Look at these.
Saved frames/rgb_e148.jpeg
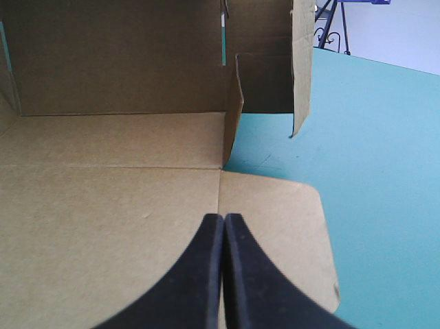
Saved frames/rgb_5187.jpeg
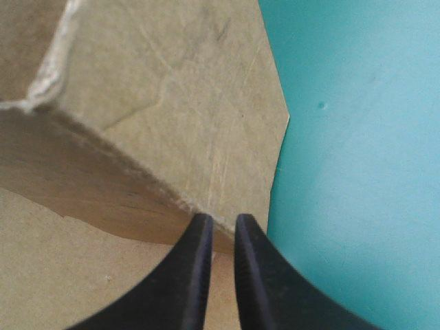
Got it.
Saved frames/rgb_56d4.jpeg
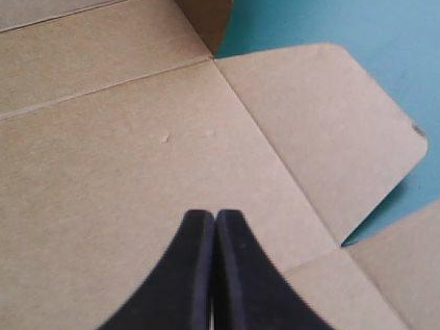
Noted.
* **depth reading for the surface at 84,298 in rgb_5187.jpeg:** 257 millimetres
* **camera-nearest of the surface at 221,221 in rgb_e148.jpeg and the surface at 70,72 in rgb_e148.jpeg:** the surface at 221,221 in rgb_e148.jpeg
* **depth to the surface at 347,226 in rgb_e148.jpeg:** 362 millimetres
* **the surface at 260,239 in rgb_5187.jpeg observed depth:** 98 millimetres
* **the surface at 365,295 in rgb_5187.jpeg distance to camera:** 196 millimetres
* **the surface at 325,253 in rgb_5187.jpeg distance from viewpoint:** 210 millimetres
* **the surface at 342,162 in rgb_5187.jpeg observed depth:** 224 millimetres
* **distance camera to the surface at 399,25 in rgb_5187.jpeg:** 239 millimetres
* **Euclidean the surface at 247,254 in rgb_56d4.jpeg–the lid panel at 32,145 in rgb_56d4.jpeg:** 292 millimetres
